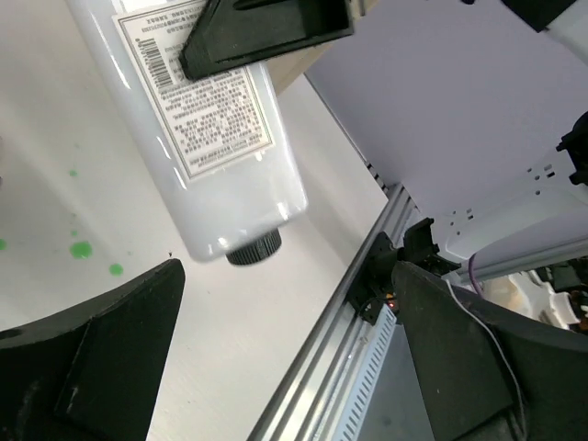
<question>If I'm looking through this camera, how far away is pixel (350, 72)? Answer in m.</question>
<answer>0.780 m</answer>
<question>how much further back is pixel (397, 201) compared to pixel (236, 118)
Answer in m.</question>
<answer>0.639 m</answer>
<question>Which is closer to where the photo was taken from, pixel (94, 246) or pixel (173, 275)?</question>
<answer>pixel (173, 275)</answer>
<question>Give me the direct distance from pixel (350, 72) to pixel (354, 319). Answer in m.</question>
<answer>0.531 m</answer>
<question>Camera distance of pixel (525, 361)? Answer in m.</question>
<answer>0.067 m</answer>
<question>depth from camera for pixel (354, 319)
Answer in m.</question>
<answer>0.558 m</answer>
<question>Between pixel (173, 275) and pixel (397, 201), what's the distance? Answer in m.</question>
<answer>0.742 m</answer>
